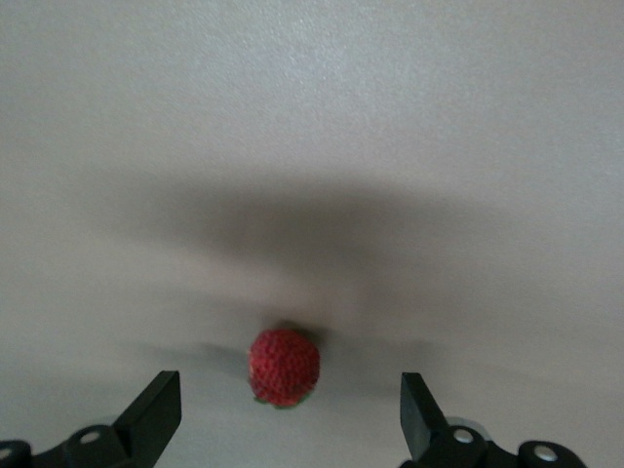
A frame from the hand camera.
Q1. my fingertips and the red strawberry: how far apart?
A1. 0.6 inches

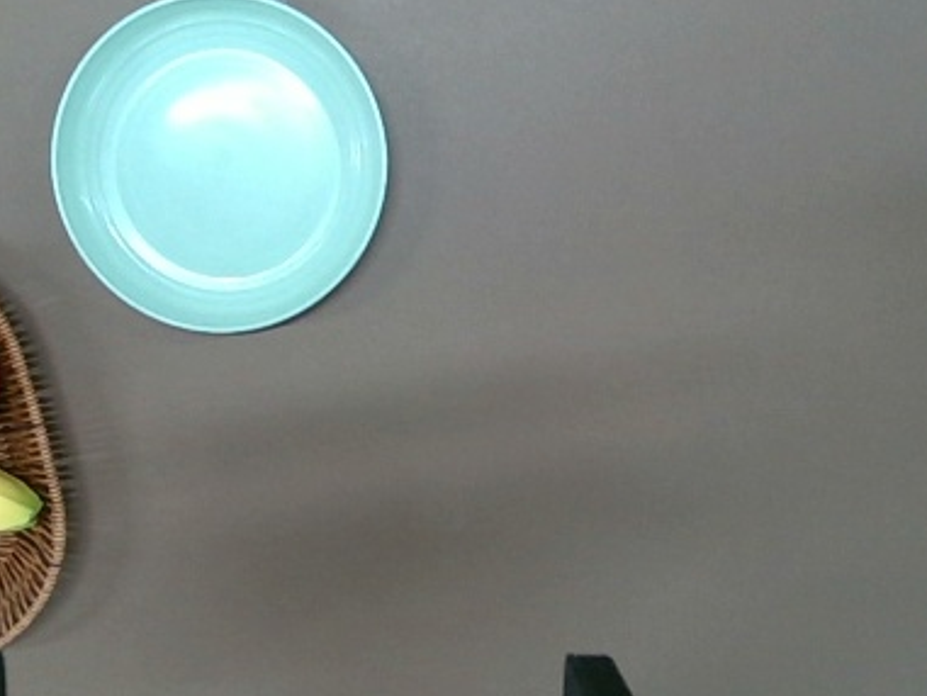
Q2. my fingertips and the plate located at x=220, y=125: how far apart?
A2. 17.5 inches

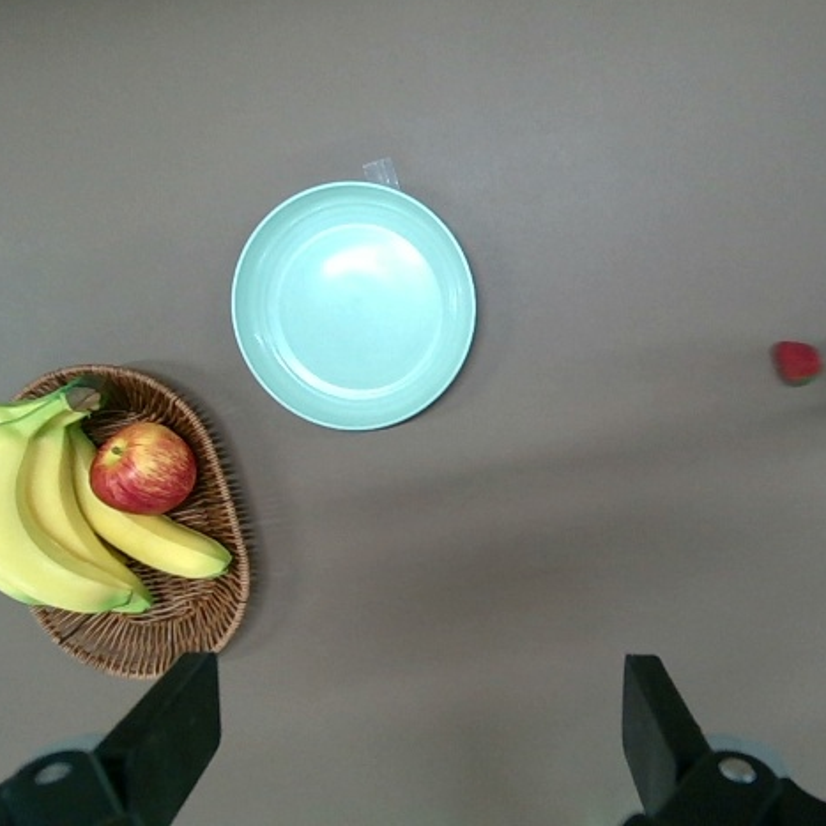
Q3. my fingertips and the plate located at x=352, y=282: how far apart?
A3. 17.4 inches

